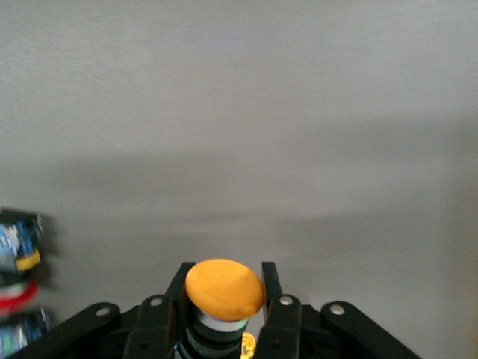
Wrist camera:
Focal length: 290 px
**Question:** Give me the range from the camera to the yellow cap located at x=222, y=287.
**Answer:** 0.125 m

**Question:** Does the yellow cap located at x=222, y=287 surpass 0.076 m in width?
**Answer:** no

